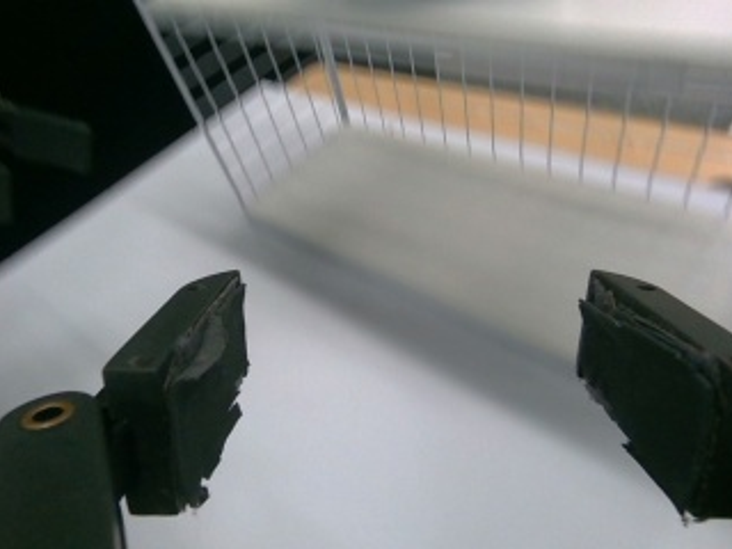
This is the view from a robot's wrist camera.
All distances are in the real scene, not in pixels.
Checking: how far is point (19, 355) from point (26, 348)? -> My estimate is 7 mm.
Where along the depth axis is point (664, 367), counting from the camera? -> Approximately 73 mm.
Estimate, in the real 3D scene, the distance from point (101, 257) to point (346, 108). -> ~290 mm
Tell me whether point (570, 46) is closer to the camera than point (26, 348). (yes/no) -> Yes.
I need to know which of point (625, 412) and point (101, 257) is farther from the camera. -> I think point (101, 257).
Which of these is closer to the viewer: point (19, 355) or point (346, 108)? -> Pretty sure it's point (19, 355).
